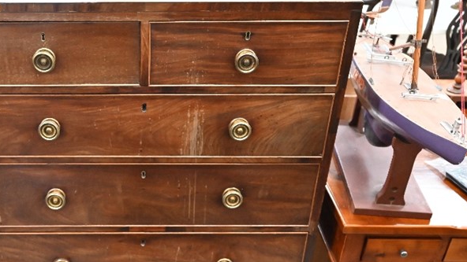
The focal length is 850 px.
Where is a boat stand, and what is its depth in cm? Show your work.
Position in the image: (372, 178)
Edges: (337, 134), (427, 219)
Size in pixels = sqrt((427 - 337)^2 + (219 - 134)^2) = 124 px
Physical size: about 36.4 cm
Distance = focal length * physical size / size in pixels = 850 * 36.4 / 124 = 249.5 cm
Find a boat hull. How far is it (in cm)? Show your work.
Position in the image: (407, 109)
Edges: (353, 60), (465, 153)
Size in pixels = sqrt((465 - 353)^2 + (153 - 60)^2) = 146 px
Physical size: about 40.4 cm
Distance = focal length * physical size / size in pixels = 850 * 40.4 / 146 = 235.2 cm
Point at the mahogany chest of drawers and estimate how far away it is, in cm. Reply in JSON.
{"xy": [142, 154], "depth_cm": 237.1}
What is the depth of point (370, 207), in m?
2.454
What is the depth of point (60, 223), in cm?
251.5
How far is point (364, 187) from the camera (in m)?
2.543
